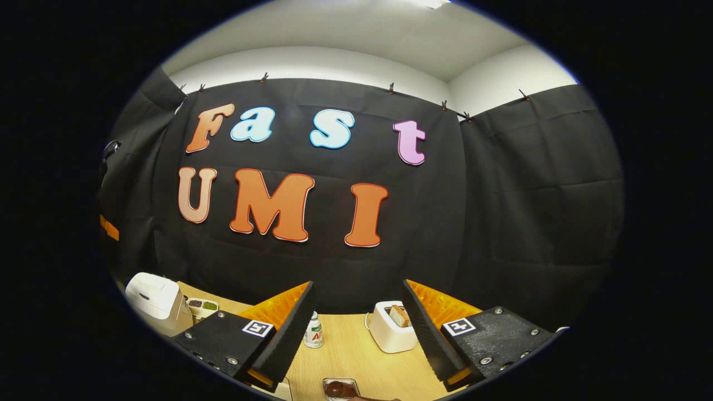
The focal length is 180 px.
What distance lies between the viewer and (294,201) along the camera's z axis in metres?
0.72

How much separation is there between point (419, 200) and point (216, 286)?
1186mm

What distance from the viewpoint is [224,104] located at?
2.004ft

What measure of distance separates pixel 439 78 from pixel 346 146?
180.3 cm

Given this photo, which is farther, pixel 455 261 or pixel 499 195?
pixel 455 261

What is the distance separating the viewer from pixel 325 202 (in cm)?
74.5

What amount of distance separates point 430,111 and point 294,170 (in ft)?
3.08

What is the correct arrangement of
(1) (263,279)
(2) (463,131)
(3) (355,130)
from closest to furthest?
1. (1) (263,279)
2. (3) (355,130)
3. (2) (463,131)

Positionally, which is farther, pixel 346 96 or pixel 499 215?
pixel 346 96

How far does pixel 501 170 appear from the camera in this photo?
71.8cm

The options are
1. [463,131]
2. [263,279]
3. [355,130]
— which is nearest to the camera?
[263,279]

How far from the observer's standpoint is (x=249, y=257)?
0.67 m

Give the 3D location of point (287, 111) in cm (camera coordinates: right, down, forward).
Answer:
(-35.2, -52.9, 73.5)

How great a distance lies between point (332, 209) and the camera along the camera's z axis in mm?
748

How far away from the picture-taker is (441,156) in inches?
35.45

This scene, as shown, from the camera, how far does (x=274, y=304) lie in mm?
95

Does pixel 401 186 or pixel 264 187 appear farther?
pixel 401 186

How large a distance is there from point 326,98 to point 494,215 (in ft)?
3.66

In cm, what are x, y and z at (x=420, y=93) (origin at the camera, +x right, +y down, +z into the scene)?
(59.0, -118.0, 130.1)

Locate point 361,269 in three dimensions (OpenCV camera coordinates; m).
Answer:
(0.020, 0.326, 0.750)

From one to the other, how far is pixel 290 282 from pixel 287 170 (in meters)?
0.56

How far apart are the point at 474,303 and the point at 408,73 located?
218.9 cm

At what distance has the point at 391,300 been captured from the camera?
764 mm
